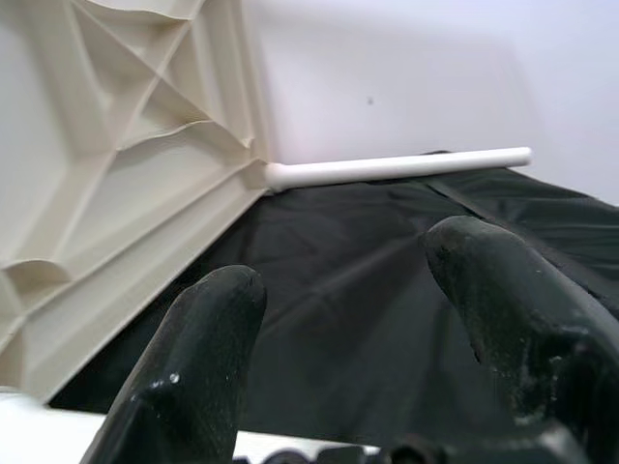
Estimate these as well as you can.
So how far away from us is the spot at (378, 398) in this picture? In meters, please.
about 0.200 m

Depth ordering question: the spot at (119, 175) in front of the spot at (453, 209) relative to the camera?
yes

What distance is the spot at (37, 45) from the camera at? In meters, please.
about 0.220 m

What's the range from the camera to the spot at (214, 398)? In meters, please.
about 0.068 m

Compare the spot at (74, 196) with the spot at (231, 149): which one is closer to the camera?
the spot at (74, 196)

The spot at (231, 149) from the spot at (119, 175), distance? In meters, please.
about 0.203 m

